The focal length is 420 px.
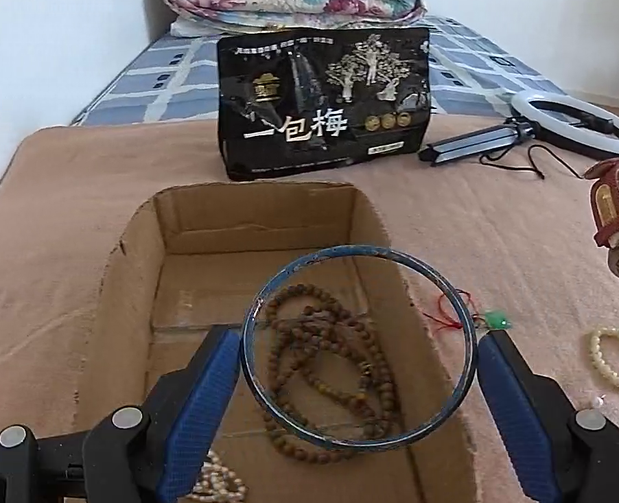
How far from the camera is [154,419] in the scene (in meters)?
0.078

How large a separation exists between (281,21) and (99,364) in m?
1.044

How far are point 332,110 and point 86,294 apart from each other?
0.299 meters

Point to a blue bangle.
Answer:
[285, 273]

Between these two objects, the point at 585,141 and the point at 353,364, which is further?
the point at 585,141

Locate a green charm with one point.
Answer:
(497, 320)

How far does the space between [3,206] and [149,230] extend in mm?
242

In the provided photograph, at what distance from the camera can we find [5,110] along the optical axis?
1.374 ft

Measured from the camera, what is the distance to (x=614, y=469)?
0.054 m

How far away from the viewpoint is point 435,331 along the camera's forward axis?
288mm

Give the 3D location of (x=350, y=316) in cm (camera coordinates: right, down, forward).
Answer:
(2.8, 4.6, 29.3)

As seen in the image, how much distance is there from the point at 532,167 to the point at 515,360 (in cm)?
46.8

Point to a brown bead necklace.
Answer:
(347,376)

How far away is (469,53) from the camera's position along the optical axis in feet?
3.233

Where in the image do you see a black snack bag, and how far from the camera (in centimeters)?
(323, 101), 41.8 centimeters

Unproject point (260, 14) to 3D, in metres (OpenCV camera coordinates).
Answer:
(-0.142, -0.615, 0.981)

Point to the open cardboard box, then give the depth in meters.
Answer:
(121,287), 0.252 meters

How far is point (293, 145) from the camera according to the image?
1.402ft

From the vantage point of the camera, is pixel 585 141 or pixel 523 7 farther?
pixel 523 7

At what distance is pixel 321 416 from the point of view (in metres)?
0.238

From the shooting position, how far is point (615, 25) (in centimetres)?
139.6

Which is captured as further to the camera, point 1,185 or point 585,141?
point 585,141
